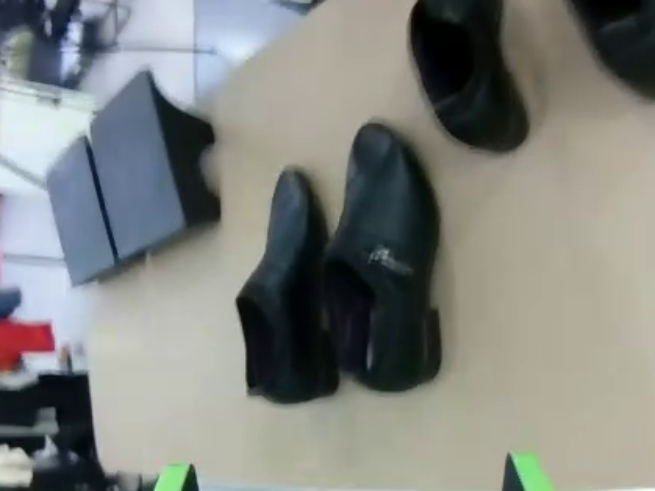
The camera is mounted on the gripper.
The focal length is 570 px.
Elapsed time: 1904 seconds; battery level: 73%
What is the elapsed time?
The elapsed time is 1904 seconds.
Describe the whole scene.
A pair of dark shoes sits side by side on a tan surface, with more dark footwear partly visible toward the top right. A dark grey, angular block-like object stands near the left edge of the surface. Beyond it is a blurry, cluttered background with pale flooring and a red item, and two bright green gripper tips show at the bottom.
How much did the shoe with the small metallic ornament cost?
The photo doesn't show a price, so I can't tell what it cost.
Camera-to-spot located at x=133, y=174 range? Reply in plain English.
The depth of the spot located at x=133, y=174 is 0.82 m.
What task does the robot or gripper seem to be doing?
It seems to be handling or arranging shoes on a flat surface, though no shoe is being held yet.
